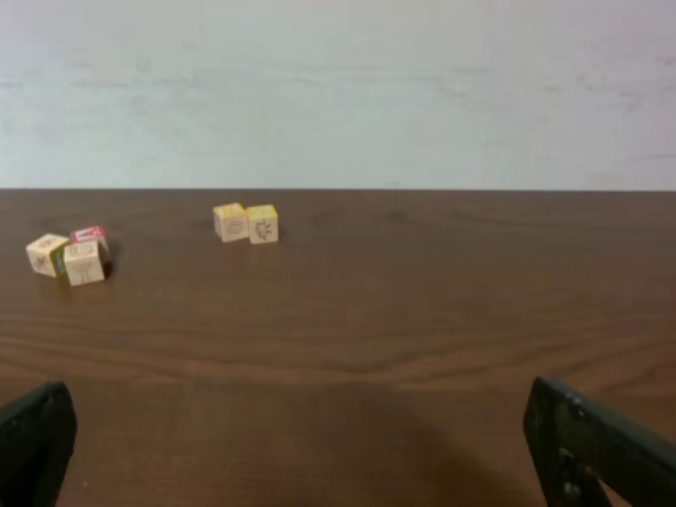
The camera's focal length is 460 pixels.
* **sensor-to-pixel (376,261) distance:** 46.4 centimeters
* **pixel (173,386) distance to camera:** 31.2 centimeters
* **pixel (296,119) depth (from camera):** 56.3 centimeters
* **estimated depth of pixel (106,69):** 52.3 centimeters
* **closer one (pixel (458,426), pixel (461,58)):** pixel (458,426)
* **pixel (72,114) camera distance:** 54.7 centimeters
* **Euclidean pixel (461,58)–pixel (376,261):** 26.4 centimeters
